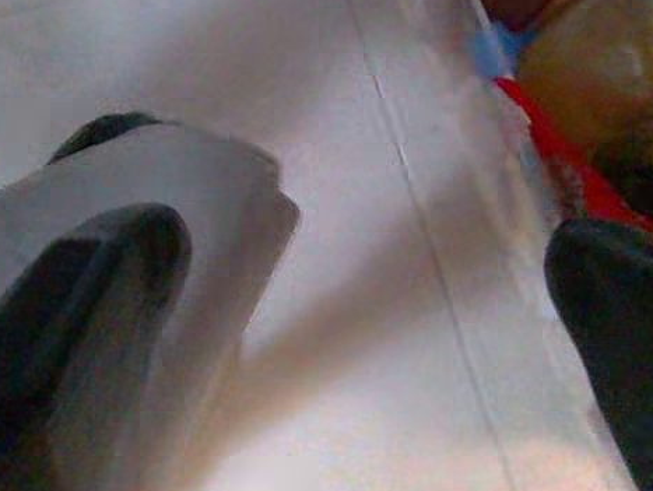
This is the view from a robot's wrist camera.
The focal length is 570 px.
Of the spot at (408, 382) and the spot at (611, 295), which has the smaller depth?
spot at (611, 295)

Tell me the distance between the camera and the spot at (20, 52). (Unit: cm) Number only.
50

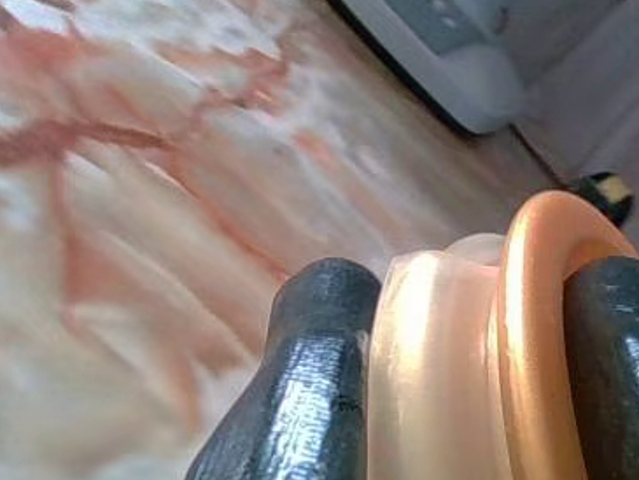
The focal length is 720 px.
Of the spot at (233, 74) and the spot at (216, 479), which has the smaller depth?
spot at (216, 479)

Tell me the distance between the camera and the spot at (221, 25). (Unit: cm) Number only.
42

